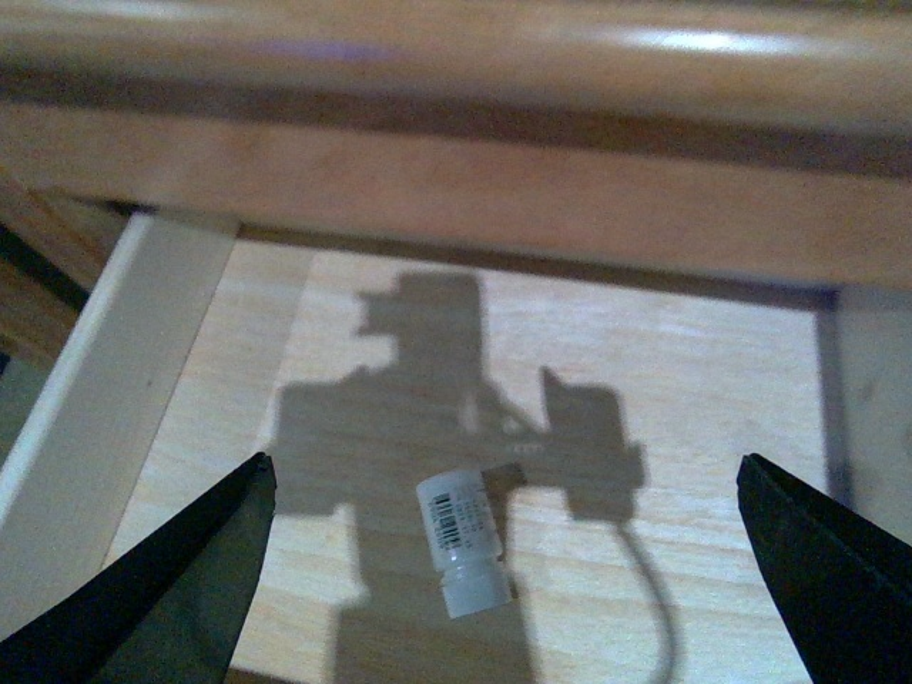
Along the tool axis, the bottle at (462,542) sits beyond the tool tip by 8.5 cm.
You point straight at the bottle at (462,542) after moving 0.6 cm to the left and 11.5 cm down.
